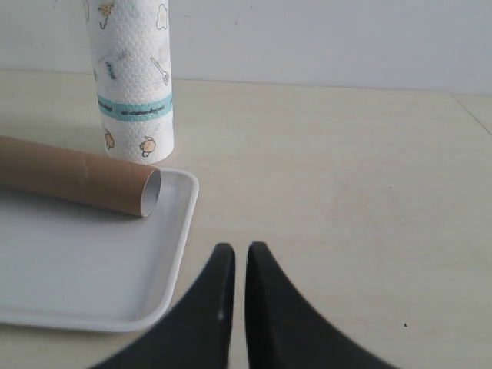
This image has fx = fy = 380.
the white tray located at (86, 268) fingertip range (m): 0.25
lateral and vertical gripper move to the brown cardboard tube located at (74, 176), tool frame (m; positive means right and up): -0.16, -0.06
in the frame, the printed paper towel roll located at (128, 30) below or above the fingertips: above
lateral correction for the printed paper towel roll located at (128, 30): left
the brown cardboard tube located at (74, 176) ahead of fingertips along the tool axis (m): 0.23
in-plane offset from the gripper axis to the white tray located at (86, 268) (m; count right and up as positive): -0.13, -0.12
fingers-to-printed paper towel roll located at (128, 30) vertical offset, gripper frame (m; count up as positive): 0.07
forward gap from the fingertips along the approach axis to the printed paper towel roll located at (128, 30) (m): 0.29
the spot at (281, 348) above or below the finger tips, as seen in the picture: below
